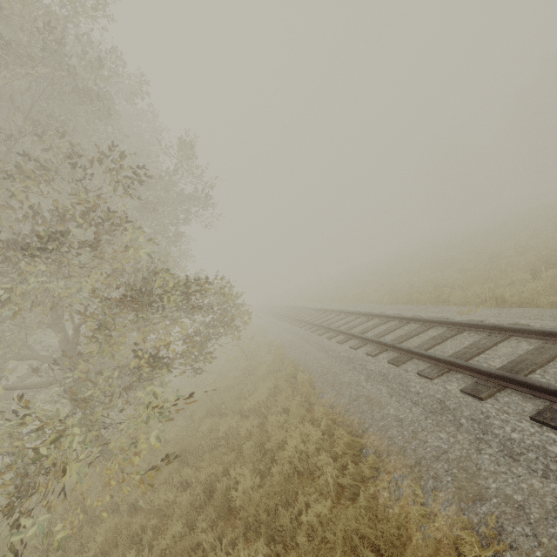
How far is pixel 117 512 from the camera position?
6.42m

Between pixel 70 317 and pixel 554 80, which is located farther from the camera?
pixel 554 80

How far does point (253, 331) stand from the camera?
21781 mm

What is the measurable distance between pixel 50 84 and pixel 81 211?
4227mm

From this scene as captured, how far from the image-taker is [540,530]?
2518 mm

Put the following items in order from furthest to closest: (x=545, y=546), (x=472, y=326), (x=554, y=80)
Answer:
(x=554, y=80) → (x=472, y=326) → (x=545, y=546)

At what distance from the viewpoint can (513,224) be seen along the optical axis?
74.0ft

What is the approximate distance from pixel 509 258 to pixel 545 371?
437 inches

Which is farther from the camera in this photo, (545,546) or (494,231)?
(494,231)

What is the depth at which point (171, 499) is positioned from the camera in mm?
5383

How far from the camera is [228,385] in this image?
432 inches

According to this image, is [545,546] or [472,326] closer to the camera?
[545,546]

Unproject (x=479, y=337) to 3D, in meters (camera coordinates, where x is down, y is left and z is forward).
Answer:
(1.29, -4.42, 6.11)

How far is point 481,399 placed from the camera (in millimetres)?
4188

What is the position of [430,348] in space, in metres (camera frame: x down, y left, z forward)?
(1.63, -3.53, 6.48)

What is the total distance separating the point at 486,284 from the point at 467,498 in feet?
32.0

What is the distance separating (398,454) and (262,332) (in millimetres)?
15169

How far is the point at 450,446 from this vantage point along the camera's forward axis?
3.80 m

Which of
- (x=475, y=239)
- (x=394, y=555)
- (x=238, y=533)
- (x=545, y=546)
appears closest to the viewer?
(x=545, y=546)

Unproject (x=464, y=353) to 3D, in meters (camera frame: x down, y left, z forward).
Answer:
(1.51, -3.73, 5.59)

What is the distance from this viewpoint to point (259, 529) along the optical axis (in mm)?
4074

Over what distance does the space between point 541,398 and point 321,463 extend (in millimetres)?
3342
